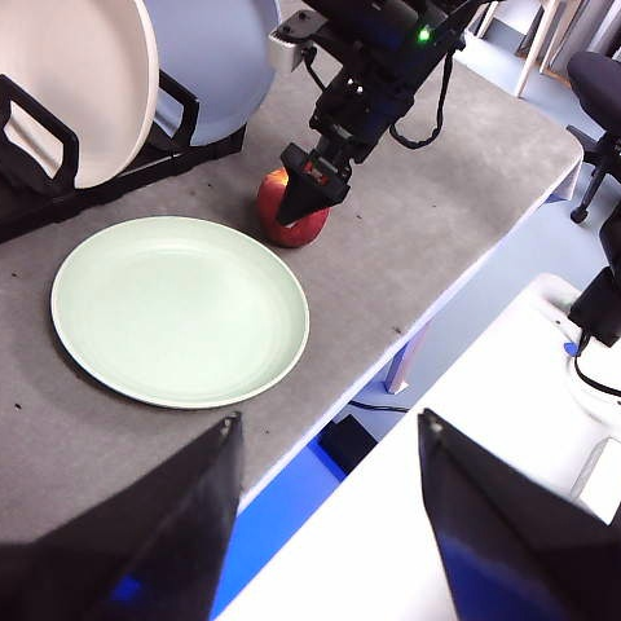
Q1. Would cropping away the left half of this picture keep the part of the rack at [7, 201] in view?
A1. No.

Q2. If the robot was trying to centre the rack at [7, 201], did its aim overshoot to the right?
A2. Yes.

